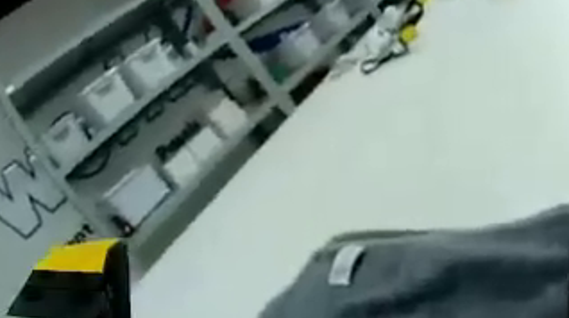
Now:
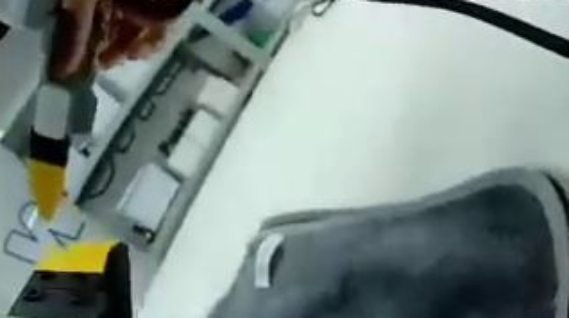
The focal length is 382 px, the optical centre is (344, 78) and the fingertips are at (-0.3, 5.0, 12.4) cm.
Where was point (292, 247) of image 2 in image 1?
[373, 255]
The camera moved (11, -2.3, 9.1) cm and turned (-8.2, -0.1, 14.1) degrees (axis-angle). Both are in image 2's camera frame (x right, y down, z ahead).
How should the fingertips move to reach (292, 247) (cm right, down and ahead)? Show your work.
Same point in image 1: (373, 255)
Lens distortion: too large to triangulate
Depth by eye ≈ 28.9 cm
Right of the camera ≈ -4.3 cm
Down from the camera ≈ 13.8 cm
From the fingertips = (right, down, depth) - fingertips = (-4.3, 13.8, 28.9) - (-0.3, 5.0, 12.4) = (-4.0, 8.8, 16.5) cm
Between the fingers? no
